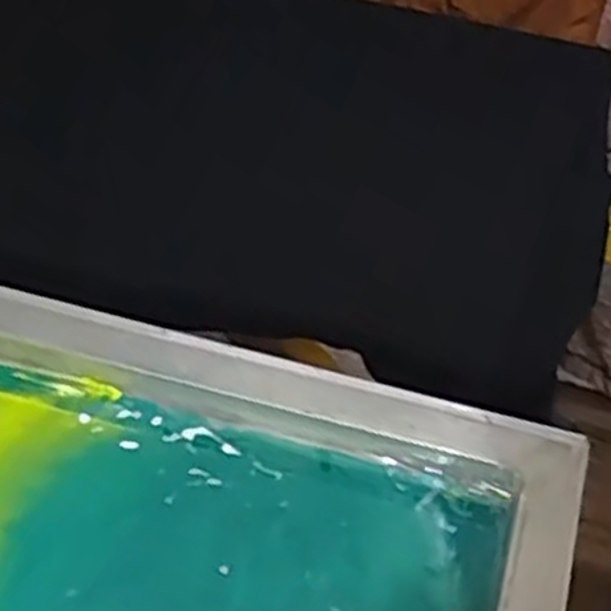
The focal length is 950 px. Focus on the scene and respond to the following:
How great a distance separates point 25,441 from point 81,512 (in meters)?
0.061

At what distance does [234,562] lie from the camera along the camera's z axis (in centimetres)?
56.0

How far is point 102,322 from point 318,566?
8.32 inches

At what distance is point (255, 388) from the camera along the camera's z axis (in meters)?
0.608

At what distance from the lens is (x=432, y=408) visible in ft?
1.952

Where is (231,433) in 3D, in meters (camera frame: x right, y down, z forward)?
(-0.043, 0.078, 0.616)

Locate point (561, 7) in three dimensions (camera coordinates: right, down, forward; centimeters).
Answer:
(29.5, -34.4, 105.0)

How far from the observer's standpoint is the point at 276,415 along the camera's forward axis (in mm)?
604

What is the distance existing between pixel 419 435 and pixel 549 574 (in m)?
0.113

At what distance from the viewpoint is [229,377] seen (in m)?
0.613

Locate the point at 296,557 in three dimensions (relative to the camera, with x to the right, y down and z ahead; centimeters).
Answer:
(-0.2, 14.0, 56.1)

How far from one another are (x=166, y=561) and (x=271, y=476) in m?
0.075

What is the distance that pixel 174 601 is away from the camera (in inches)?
21.65

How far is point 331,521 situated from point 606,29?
727mm

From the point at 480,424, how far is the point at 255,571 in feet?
0.508

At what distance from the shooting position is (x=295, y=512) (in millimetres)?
578

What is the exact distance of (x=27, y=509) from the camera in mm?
586

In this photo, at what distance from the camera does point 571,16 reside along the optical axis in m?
1.057
